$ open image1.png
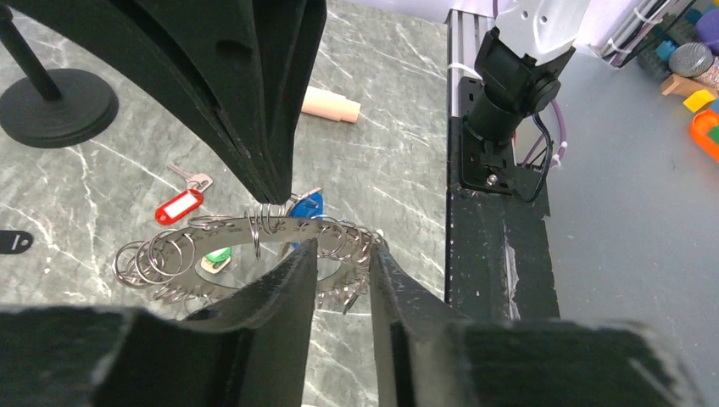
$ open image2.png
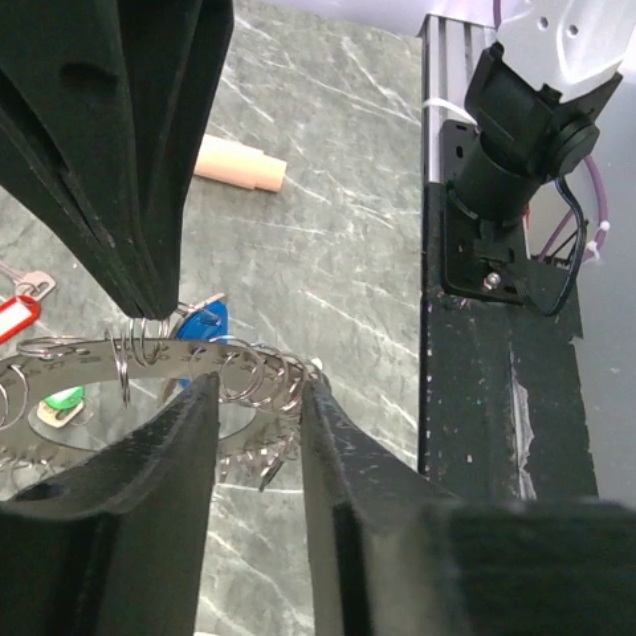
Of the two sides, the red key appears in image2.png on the left.
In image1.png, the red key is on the left.
